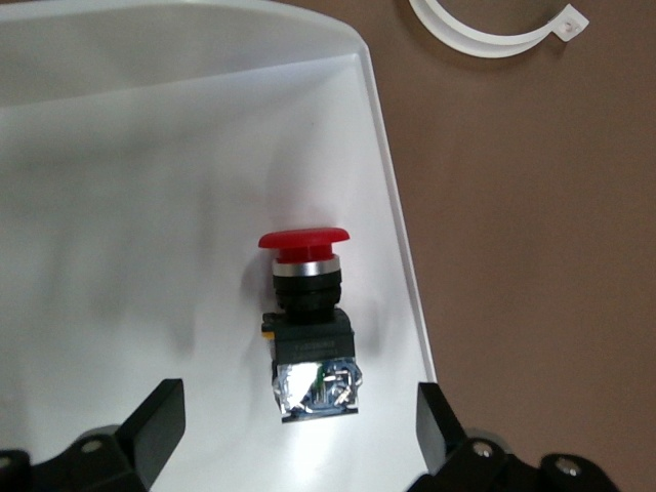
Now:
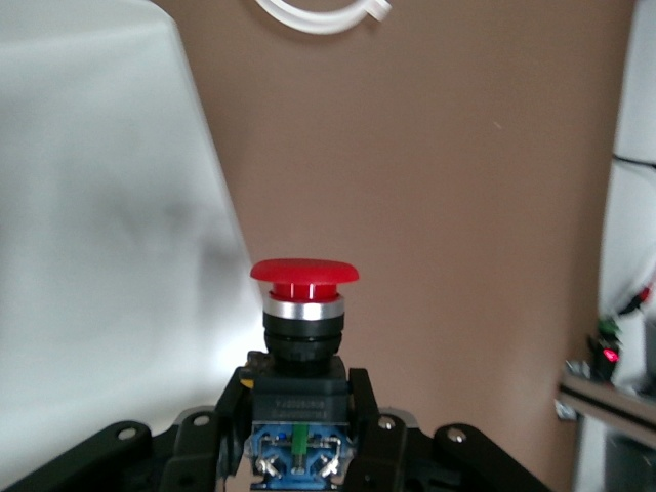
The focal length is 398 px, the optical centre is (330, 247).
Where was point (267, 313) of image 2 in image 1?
moved
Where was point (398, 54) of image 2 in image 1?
[588, 83]
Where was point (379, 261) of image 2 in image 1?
[543, 342]
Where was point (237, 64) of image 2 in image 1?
[392, 92]
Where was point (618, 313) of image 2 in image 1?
out of view
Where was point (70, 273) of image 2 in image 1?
[211, 378]
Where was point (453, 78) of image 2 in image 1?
out of view
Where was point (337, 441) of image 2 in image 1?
moved
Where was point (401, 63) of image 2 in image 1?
[591, 93]
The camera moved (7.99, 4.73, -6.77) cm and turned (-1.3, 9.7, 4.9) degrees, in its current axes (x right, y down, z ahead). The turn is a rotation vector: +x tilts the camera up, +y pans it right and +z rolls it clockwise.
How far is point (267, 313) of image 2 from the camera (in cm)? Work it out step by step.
In image 1: it moved, so can't triangulate
Depth ≈ 14.3 cm
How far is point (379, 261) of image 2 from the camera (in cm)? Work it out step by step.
In image 1: (543, 342)
Lens distortion: small
Without the rotation = (543, 342) rotated by (1.3, -9.7, -4.9) degrees = (468, 312)
Shift in x = 468 - 379 = 89 px
Pixels from centre = 468 - 330 = 138 px
Depth = (focal length × move right - pixels from centre × move ahead) / shift = (398 × 7.99 - 138 × (-6.77)) / 89 = (3180.02 - (-934.26)) / 89 = 4114.28 / 89 = 46.2 cm
